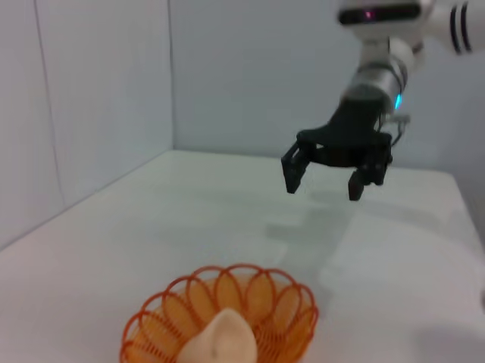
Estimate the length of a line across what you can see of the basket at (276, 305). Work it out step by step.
True size ≈ 14.3 cm
Edge pixels: (137, 313), (317, 313)
Size in pixels = 317 − 137 = 180 px
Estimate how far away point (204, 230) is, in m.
0.646
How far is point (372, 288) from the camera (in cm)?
51.3
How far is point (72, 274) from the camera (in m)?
0.531
